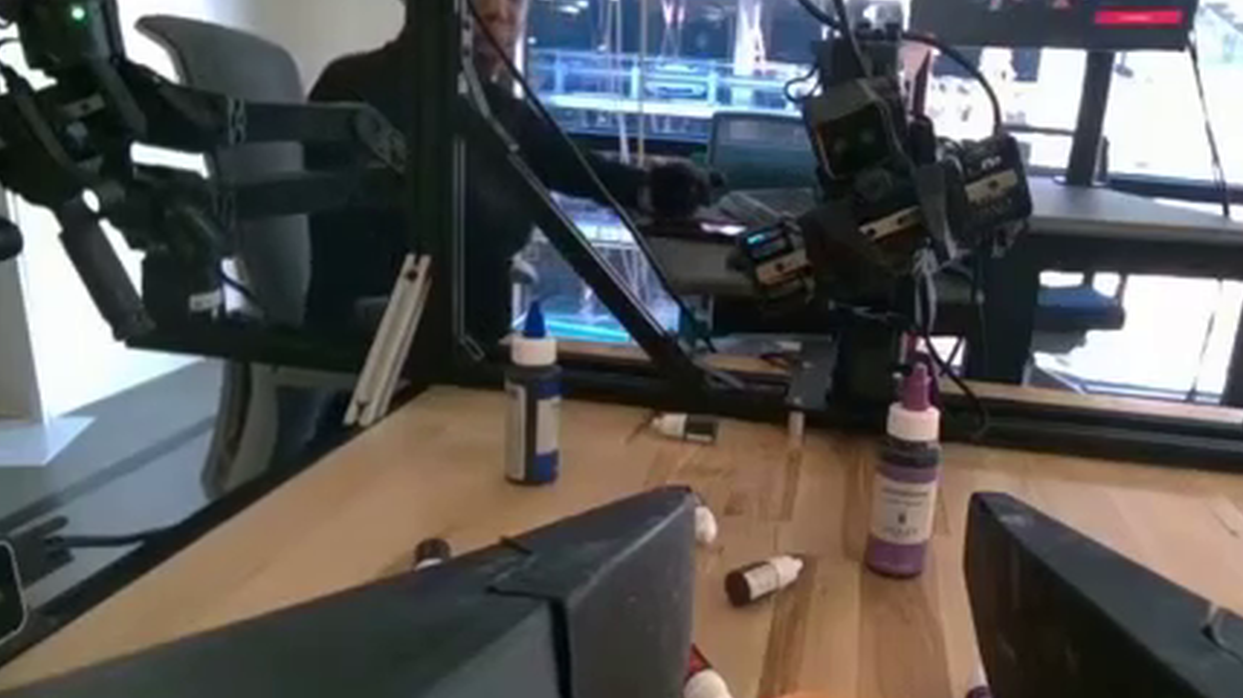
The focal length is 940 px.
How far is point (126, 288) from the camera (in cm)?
74.5
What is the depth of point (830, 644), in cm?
46.2
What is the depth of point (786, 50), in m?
3.30
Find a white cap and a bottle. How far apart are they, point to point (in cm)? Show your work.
White cap: pixel (708, 693), depth: about 39.5 cm
Bottle: pixel (914, 432), depth: about 51.5 cm
Offset in the image plane: about 14.7 cm
Depth offset = 51.5 - 39.5 = 12.0 cm
Distance = sqrt(offset in the image plane^2 + depth offset^2) = sqrt(14.7^2 + 12.0^2) = 19.0 cm
